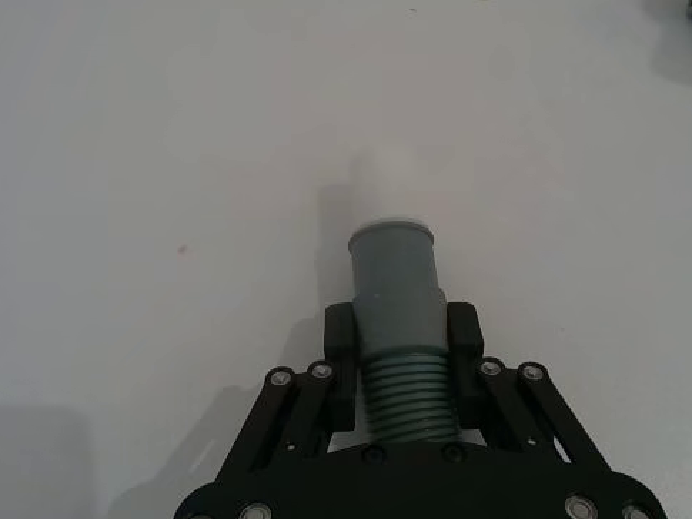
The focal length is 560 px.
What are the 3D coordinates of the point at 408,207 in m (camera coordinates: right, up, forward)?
(0.020, 0.017, 0.180)

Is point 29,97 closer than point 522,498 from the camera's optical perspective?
No

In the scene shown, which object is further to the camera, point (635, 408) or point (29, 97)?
point (29, 97)

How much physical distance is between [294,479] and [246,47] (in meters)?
0.178

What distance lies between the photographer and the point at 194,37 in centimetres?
23.1

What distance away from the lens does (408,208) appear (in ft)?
0.591

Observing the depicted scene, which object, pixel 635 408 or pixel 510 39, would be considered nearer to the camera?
pixel 635 408

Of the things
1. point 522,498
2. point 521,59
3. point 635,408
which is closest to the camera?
point 522,498

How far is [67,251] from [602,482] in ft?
0.555

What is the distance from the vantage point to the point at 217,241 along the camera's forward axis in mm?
185

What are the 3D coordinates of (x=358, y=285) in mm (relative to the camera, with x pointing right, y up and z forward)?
(4, -7, 156)

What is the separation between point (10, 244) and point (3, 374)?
45 mm

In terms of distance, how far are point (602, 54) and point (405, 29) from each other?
0.078 m

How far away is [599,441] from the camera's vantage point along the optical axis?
0.147 metres

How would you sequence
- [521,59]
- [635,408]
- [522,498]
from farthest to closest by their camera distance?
[521,59] > [635,408] > [522,498]

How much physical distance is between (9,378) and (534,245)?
162 mm

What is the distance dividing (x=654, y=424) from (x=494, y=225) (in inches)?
2.88

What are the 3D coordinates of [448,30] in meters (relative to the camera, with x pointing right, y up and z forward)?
(0.040, 0.089, 0.215)

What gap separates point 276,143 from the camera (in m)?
0.201

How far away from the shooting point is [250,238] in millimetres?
184

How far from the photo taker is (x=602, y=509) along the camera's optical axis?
0.303 ft

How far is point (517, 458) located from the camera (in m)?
0.103

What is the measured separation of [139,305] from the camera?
17.8 centimetres
